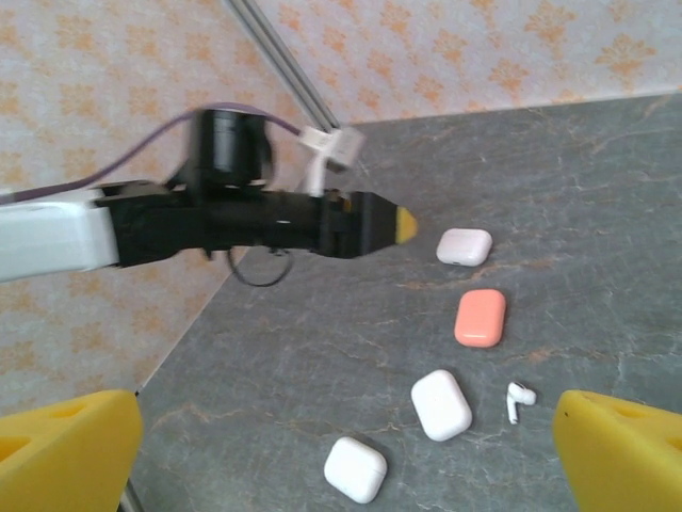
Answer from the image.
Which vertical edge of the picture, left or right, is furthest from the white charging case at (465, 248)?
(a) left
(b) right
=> (a) left
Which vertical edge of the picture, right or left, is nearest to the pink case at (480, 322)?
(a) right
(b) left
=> (a) right
